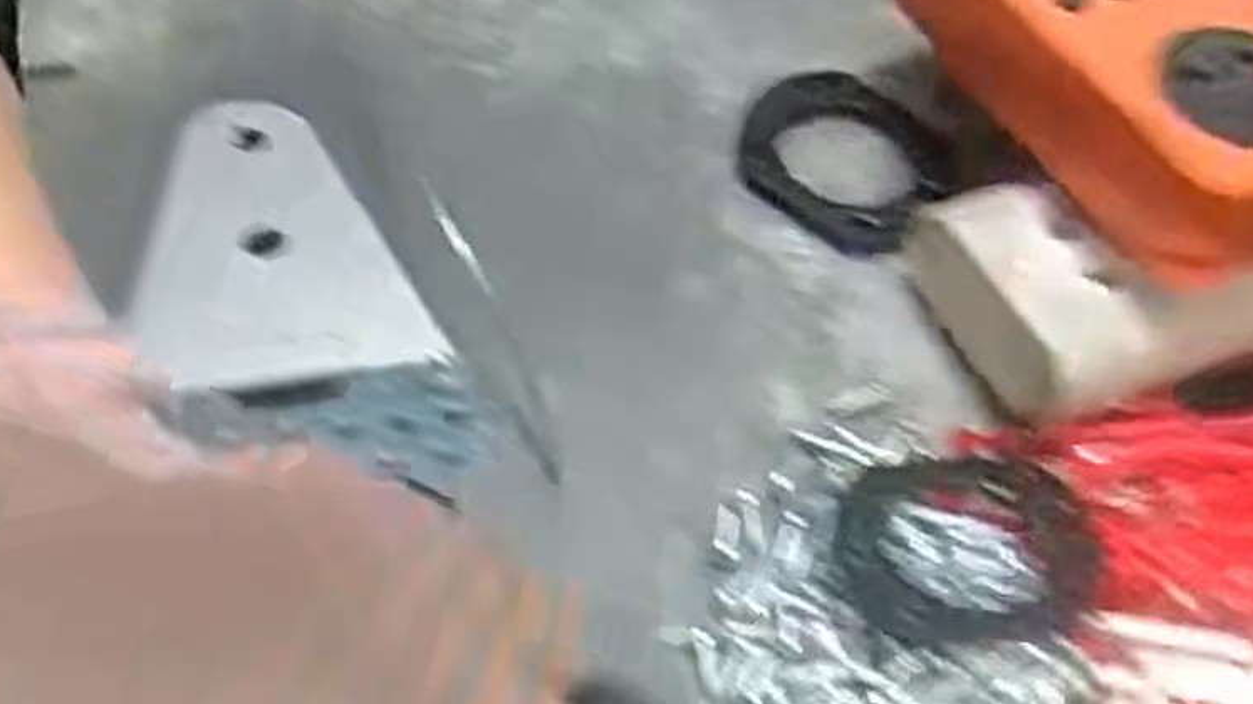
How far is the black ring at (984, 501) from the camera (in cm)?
28.5
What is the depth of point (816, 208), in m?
0.347
